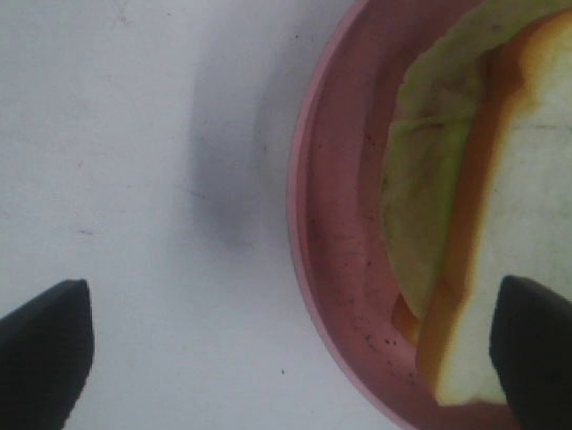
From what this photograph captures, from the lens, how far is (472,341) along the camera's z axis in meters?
0.170

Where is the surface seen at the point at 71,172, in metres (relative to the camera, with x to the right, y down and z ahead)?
(-0.081, -0.016, 0.200)

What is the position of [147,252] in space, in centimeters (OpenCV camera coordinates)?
(-5.4, 1.5, 20.9)

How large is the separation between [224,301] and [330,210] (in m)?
0.058

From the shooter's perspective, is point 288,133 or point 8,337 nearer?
point 8,337

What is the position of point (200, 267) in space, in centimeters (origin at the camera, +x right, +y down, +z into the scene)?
(-3.4, 2.1, 21.3)

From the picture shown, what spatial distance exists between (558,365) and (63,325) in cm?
9.4

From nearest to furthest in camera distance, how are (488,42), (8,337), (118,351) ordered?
1. (8,337)
2. (488,42)
3. (118,351)

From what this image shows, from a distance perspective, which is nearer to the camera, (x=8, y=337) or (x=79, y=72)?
(x=8, y=337)

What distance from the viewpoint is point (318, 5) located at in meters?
0.198

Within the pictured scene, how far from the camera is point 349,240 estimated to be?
206mm

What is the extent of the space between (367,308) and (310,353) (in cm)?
3.4

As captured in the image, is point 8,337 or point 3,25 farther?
point 3,25

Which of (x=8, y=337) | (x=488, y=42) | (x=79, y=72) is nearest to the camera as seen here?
(x=8, y=337)

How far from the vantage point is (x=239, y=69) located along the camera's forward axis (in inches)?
7.83

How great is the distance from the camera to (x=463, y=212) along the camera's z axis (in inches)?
6.52

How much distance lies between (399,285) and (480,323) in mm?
32

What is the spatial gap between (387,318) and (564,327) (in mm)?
121

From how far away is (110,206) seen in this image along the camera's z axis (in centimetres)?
20.4

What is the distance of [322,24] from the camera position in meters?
0.199

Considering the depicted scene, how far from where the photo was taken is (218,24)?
0.195 meters

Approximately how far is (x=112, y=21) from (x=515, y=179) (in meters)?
0.150

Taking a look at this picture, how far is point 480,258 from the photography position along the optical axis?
16.4 centimetres
